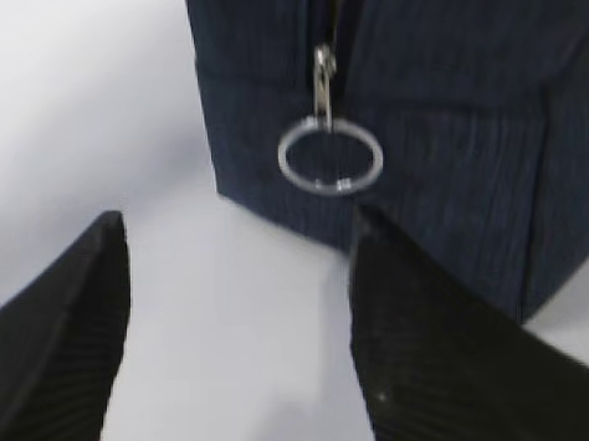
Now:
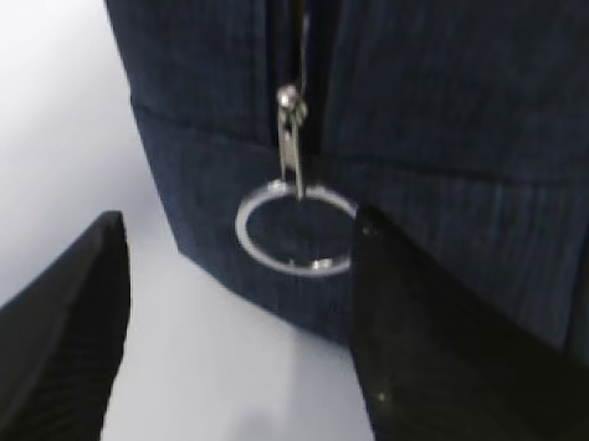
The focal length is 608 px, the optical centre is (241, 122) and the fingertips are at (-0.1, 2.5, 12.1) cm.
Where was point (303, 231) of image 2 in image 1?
[328, 158]
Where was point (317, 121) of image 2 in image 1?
[343, 72]
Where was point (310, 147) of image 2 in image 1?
[337, 91]
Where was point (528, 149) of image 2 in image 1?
[495, 87]
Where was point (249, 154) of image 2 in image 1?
[289, 100]
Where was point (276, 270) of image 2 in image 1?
[307, 190]
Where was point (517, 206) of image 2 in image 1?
[488, 133]
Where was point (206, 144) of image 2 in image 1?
[255, 94]
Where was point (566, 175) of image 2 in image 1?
[522, 106]
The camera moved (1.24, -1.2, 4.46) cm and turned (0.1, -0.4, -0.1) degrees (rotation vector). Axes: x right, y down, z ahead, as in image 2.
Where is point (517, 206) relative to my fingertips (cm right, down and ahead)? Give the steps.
In image 1: (488, 133)
Lens distortion: small
With the camera's turn undone = (488, 133) rotated by (-0.1, 0.4, 0.1) degrees = (493, 135)
Disparity in y = 135 − 206 = -71 px
Pixels from centre = 135 − 122 = 13 px
Depth = (focal length × move down − pixels from centre × move ahead) / disparity = (608 × (-1.2) − 13 × 4.46) / (-71) = (-729.6 − 57.98) / (-71) = -787.58 / (-71) = 11.1 cm
Right of the camera = (x − centre x) × depth / focal length = (517 − 241) × 11.1 / 608 = 5.0 cm
Down from the camera = (y − centre y) × depth / focal length = (206 − 122) × 11.1 / 608 = 1.5 cm
From the fingertips = (right, down, depth) − fingertips = (5.0, 1.5, 11.1) − (-0.1, 2.5, 12.1) = (5.1, -1.0, -1.0) cm
Between the fingers? no
